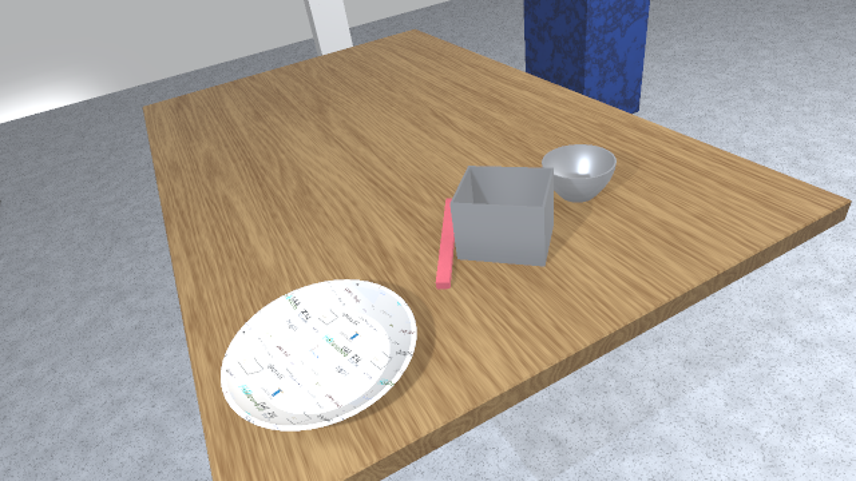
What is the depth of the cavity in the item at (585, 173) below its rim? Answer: approximately 2 inches
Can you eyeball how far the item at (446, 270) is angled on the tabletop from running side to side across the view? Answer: approximately 85 degrees
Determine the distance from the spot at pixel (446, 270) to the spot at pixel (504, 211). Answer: approximately 4 inches
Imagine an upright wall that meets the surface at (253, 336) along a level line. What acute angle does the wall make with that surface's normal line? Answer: approximately 39 degrees
